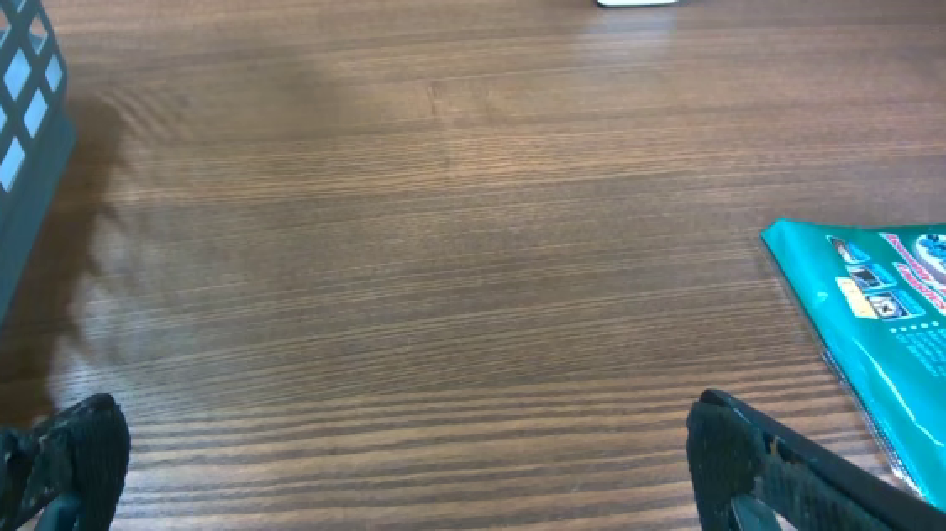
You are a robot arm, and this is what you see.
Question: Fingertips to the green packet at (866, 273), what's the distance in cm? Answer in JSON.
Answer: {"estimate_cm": 28.2}

